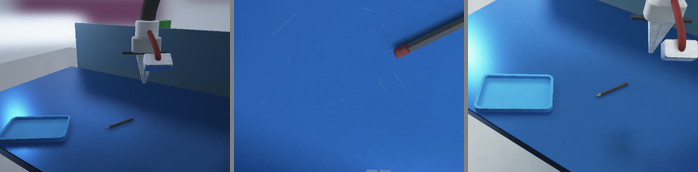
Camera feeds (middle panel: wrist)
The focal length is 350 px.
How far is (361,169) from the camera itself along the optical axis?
0.358 meters

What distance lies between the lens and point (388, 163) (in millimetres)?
351

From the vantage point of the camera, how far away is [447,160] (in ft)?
1.136

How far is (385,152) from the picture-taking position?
0.343m

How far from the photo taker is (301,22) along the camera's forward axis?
26.3cm

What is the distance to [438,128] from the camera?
32.2cm
